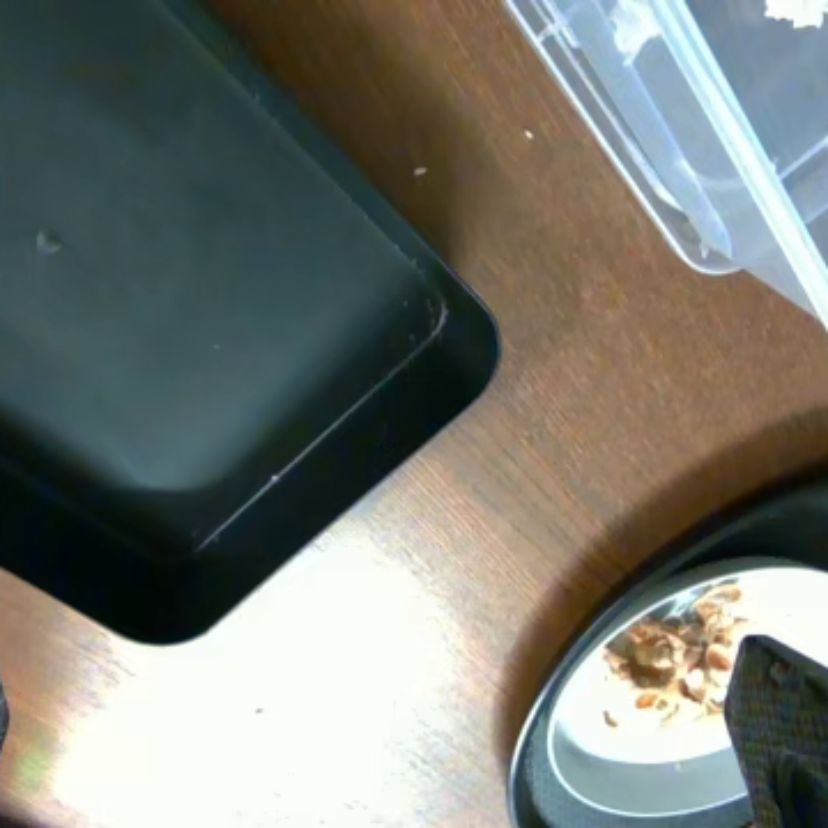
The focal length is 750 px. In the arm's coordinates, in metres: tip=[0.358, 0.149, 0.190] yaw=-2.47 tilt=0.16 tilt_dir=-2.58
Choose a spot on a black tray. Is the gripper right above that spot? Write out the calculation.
Black tray: at (26, 267)
Spot straight below the gripper: (286, 258)
Error right in the image ≈ -0.092 m
Error up in the image ≈ -0.001 m
Image right, in the arm's axes = (cos(yaw), sin(yaw)) = (cos(-2.47), sin(-2.47)) = (-0.783, -0.622)
Image up, in the arm's axes = (-sin(yaw), cos(yaw)) = (0.622, -0.783)
Move = error right * image right + error up * image up = -0.092 * (-0.783, -0.622) + (-0.001) * (0.622, -0.783) = (0.071, 0.058) m
Goal = tip + move = (0.358, 0.149) + (0.071, 0.058) = (0.429, 0.207) m
Length of the move = sqrt(0.071^2 + 0.058^2) = 0.092 m
Lined up (within 0.02 m)? 0.092 >= 0.02, so no
